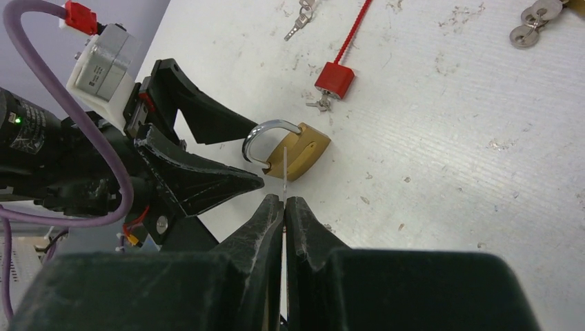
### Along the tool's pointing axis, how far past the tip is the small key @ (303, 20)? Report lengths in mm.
Approximately 313 millimetres.

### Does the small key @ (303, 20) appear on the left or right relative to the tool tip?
Looks like right.

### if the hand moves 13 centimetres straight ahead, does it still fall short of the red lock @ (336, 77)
yes

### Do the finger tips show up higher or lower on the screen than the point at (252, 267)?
In the picture, the finger tips appear higher than the point at (252, 267).

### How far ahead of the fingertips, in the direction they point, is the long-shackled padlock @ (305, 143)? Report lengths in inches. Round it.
Something like 5 inches.

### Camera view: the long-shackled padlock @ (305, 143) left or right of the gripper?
Right for the long-shackled padlock @ (305, 143).

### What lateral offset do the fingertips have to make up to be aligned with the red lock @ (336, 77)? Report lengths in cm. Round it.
Best guess: 5 centimetres right.

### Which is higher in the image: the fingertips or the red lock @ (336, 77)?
In the image, the red lock @ (336, 77) appears higher than the fingertips.

